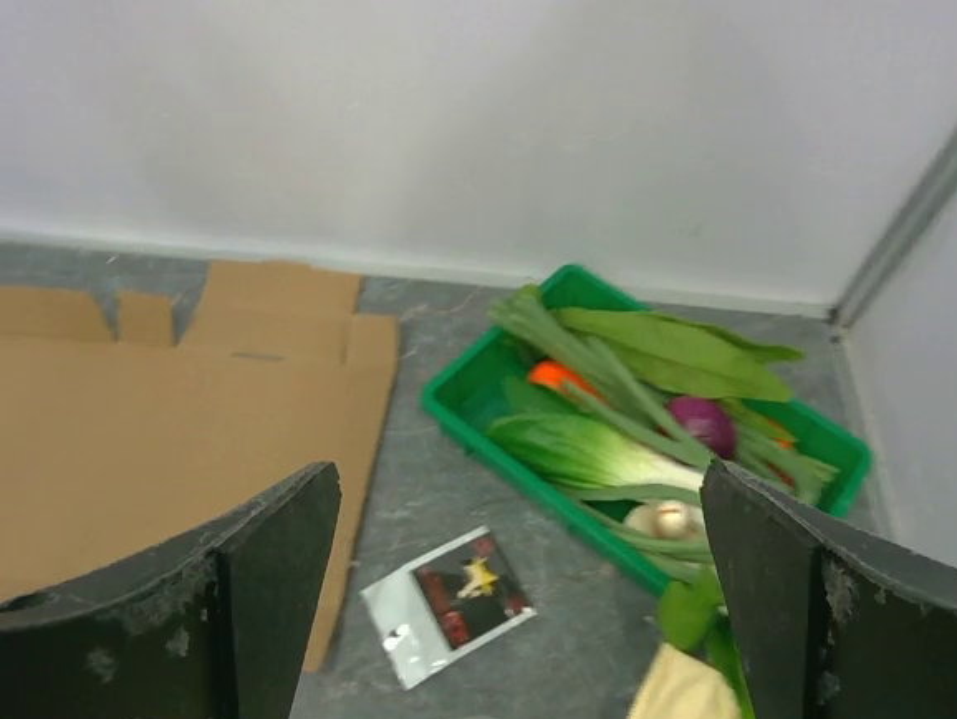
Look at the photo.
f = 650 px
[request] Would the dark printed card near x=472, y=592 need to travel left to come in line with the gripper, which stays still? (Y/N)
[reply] N
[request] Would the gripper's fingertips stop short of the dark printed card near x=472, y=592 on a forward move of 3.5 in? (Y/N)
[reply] Y
